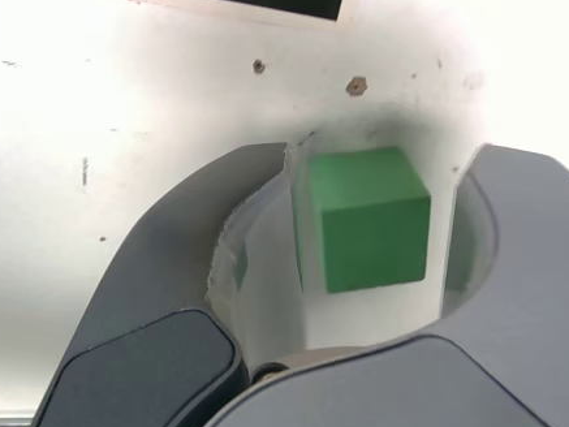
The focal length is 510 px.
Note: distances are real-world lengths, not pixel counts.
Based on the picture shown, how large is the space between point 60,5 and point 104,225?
9.1cm

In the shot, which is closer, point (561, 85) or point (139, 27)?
point (139, 27)

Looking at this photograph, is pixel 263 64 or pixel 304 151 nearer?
pixel 263 64

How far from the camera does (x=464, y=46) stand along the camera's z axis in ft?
0.617

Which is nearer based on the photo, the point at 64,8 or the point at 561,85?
the point at 64,8

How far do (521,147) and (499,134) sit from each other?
13 mm

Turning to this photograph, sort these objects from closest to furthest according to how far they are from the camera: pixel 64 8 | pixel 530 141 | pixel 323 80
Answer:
pixel 64 8 → pixel 323 80 → pixel 530 141

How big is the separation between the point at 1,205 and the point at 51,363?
0.319 ft

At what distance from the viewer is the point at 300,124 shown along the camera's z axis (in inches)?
7.87

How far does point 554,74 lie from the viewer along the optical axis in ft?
0.650

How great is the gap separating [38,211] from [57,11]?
0.277ft

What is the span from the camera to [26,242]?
0.721ft

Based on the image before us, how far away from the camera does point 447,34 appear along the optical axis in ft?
0.607

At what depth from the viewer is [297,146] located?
205mm

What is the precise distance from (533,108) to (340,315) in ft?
0.434

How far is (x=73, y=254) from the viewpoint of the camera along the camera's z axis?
0.740 ft

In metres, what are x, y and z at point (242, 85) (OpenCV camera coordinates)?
(-0.016, -0.048, 0.189)

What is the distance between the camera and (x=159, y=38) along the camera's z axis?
177 mm

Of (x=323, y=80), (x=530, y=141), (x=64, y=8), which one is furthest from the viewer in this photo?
(x=530, y=141)

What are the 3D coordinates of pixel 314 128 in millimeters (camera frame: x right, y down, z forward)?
(12, -34, 202)

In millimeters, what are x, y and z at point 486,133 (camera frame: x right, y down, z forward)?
(84, -33, 210)

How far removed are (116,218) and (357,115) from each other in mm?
110

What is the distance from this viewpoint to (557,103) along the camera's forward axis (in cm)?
20.5
